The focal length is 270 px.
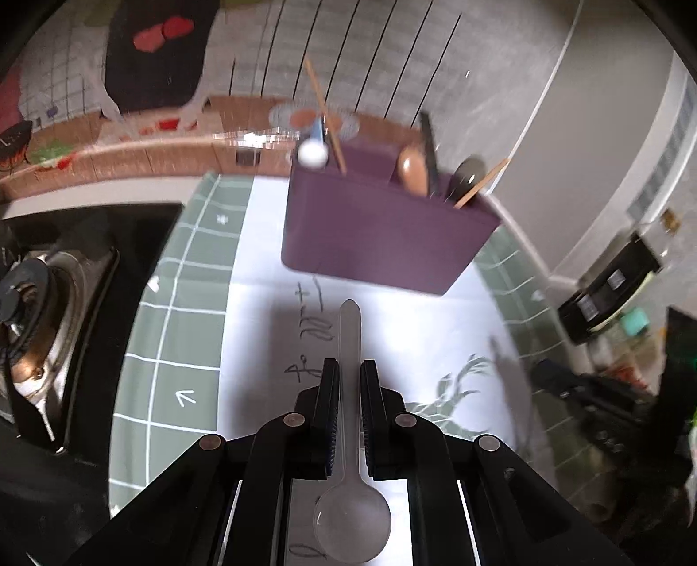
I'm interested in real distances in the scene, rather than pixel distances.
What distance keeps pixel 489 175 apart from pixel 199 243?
1.004 feet

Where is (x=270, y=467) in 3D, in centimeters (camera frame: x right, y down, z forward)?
(-1.9, 4.5, 5.3)

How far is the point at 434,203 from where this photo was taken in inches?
7.77

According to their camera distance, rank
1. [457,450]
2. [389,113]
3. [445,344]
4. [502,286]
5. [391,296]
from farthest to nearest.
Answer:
[502,286] > [389,113] > [391,296] > [445,344] > [457,450]

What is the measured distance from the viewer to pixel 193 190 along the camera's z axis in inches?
11.58

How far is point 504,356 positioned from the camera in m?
0.256

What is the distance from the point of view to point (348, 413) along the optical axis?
11.5cm

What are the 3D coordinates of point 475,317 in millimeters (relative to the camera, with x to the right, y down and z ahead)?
(143, 37, 282)

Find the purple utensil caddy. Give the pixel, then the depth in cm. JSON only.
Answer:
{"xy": [373, 236], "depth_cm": 22.2}

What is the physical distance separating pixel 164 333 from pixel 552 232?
458 millimetres

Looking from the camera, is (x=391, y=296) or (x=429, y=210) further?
(x=391, y=296)

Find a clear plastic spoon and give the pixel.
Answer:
(351, 519)

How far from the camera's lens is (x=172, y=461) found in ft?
0.385

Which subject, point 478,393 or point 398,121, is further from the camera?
point 398,121

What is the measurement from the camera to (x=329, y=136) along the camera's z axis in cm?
22.2

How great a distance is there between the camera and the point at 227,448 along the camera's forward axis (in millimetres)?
64

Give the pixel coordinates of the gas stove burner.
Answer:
(32,315)

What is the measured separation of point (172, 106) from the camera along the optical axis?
241mm

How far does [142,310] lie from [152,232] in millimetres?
102

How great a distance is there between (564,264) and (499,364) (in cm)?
17.9
